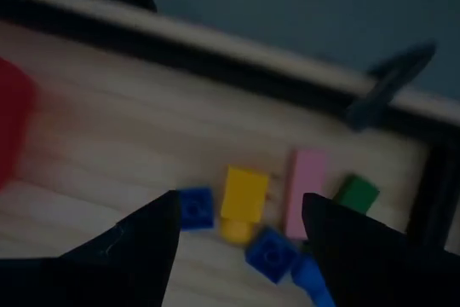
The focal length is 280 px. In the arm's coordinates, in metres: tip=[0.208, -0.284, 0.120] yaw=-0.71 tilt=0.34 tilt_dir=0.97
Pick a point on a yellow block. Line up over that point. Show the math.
Yellow block: pixel (247, 182)
Where the gripper would land: (238, 176)
Gap right in the image ~ 0.007 m
Gap up in the image ~ -0.005 m
Image right, in the arm's axes = (cos(yaw), sin(yaw)) = (cos(-0.71), sin(-0.71)) = (0.758, -0.652)
Image up, in the arm's axes = (-sin(yaw), cos(yaw)) = (0.652, 0.758)
Move = gap right * image right + gap up * image up = 0.007 * (0.758, -0.652) + (-0.005) * (0.652, 0.758) = (0.002, -0.008) m
Goal = tip + move = (0.208, -0.284) + (0.002, -0.008) = (0.210, -0.292) m
Length of the move = sqrt(0.002**2 + (-0.008)**2) = 0.008 m
Lined up to begin with (within 0.02 m)? 0.008 < 0.02, so yes
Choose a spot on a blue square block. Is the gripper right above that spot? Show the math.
Blue square block: pixel (272, 254)
Where the gripper would land: (238, 176)
Gap right in the image ~ 0.028 m
Gap up in the image ~ -0.064 m
Image right, in the arm's axes = (cos(yaw), sin(yaw)) = (cos(-0.71), sin(-0.71)) = (0.758, -0.652)
Image up, in the arm's axes = (-sin(yaw), cos(yaw)) = (0.652, 0.758)
Move = gap right * image right + gap up * image up = 0.028 * (0.758, -0.652) + (-0.064) * (0.652, 0.758) = (-0.021, -0.067) m
Goal = tip + move = (0.208, -0.284) + (-0.021, -0.067) = (0.187, -0.351) m
Length of the move = sqrt((-0.021)**2 + (-0.067)**2) = 0.070 m
Lined up (within 0.02 m)? 0.070 >= 0.02, so no
